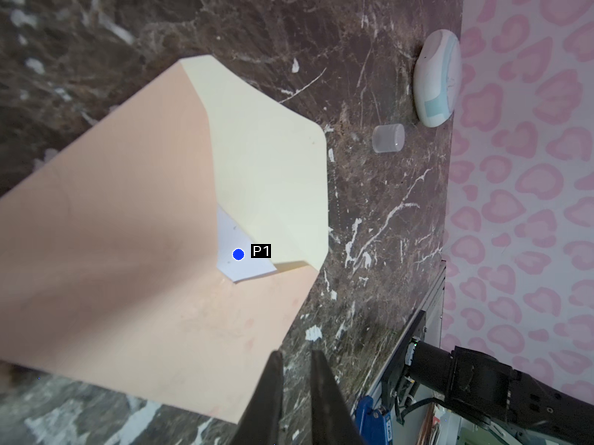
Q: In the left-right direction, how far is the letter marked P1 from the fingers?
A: 32 mm to the left, approximately.
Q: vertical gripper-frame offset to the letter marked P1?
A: Estimate: 7 mm up.
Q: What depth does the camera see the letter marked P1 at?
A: Roughly 145 mm from the viewpoint.
